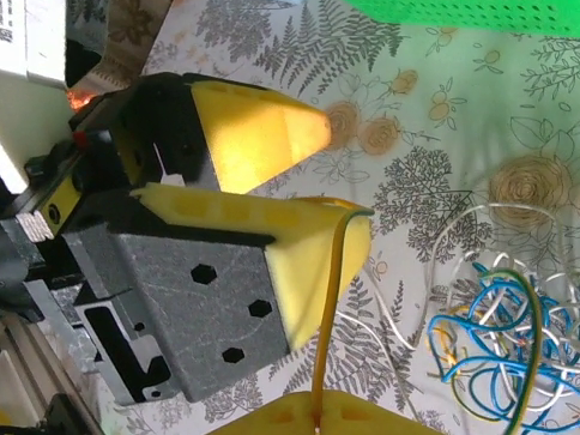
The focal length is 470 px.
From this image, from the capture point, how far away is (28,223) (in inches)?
4.99

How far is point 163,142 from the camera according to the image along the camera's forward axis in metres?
0.209

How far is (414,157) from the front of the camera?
11.34 inches

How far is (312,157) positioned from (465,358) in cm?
18.2

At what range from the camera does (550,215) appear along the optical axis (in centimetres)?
22.3

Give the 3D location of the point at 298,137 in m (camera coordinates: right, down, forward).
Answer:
(0.004, -0.036, 0.214)

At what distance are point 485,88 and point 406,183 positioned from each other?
7.1 centimetres

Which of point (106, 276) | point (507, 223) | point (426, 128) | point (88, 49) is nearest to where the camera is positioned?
point (106, 276)

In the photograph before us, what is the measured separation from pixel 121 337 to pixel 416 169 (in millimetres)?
208

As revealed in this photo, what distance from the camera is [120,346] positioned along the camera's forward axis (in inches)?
5.14

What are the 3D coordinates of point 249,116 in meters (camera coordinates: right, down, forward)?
(-0.017, -0.044, 0.206)

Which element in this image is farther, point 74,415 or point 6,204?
point 74,415

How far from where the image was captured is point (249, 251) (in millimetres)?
108

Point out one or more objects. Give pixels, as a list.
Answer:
- yellow cable (328, 309)

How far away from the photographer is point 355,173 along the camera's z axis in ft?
1.036

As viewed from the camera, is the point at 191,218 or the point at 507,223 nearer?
the point at 191,218

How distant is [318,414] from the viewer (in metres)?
0.078

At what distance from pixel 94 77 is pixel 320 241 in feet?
2.019
